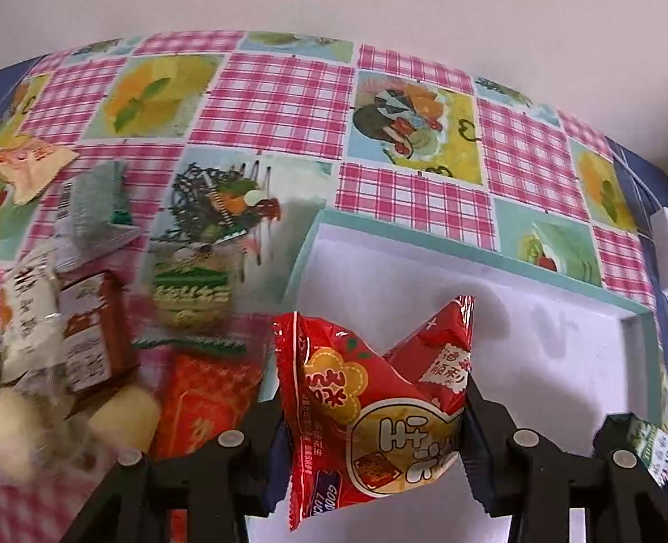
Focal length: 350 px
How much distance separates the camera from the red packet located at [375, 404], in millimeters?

84mm

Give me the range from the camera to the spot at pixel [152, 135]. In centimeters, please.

24.6cm

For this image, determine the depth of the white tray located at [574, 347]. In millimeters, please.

211mm

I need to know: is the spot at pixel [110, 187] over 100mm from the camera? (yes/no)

yes

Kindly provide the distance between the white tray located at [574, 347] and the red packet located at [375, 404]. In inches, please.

8.4in

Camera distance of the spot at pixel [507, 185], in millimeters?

270mm

